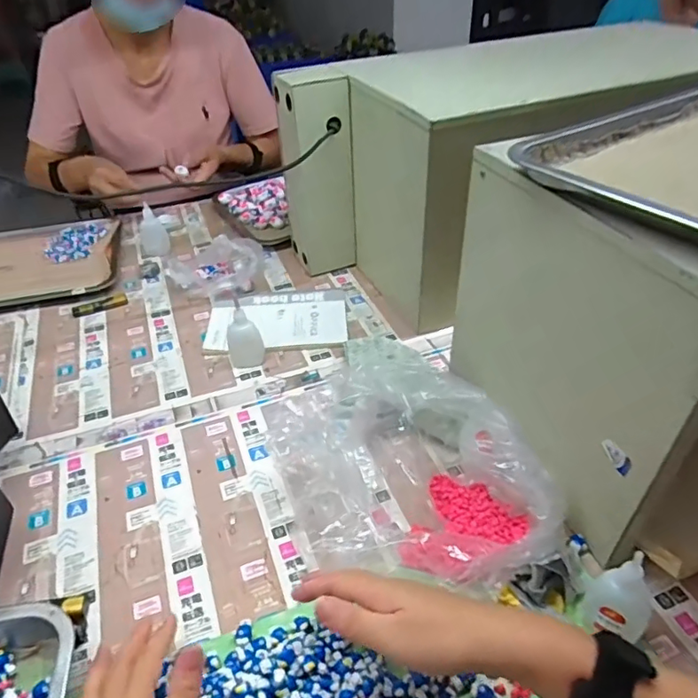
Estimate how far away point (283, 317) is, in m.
0.75
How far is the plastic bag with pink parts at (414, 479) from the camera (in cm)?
49.3
